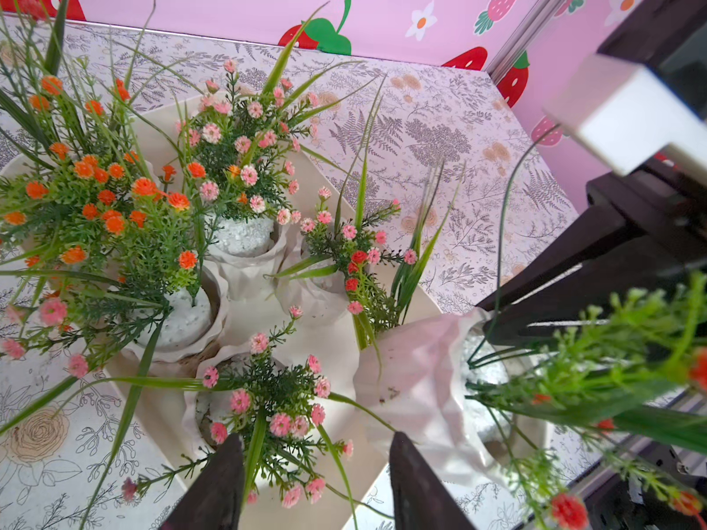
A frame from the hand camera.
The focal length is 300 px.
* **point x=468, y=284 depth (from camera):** 0.442m
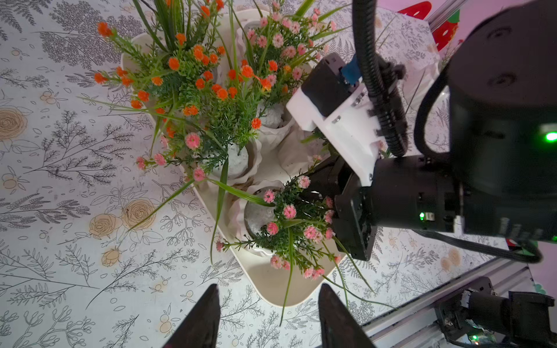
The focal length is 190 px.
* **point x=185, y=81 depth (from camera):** 0.179m
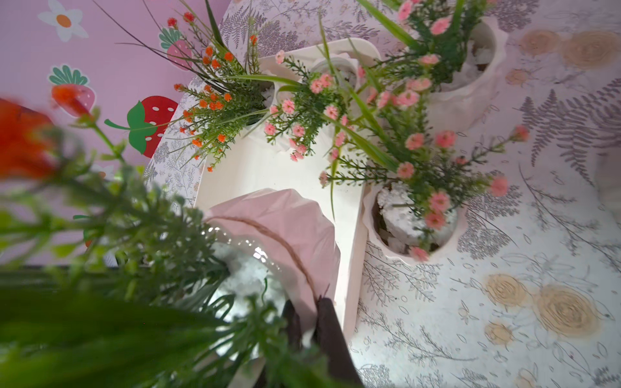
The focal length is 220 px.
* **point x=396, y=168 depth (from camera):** 0.146m
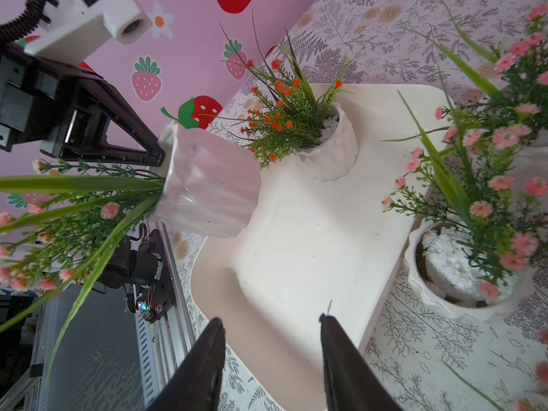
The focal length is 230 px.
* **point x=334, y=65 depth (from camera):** 0.466m
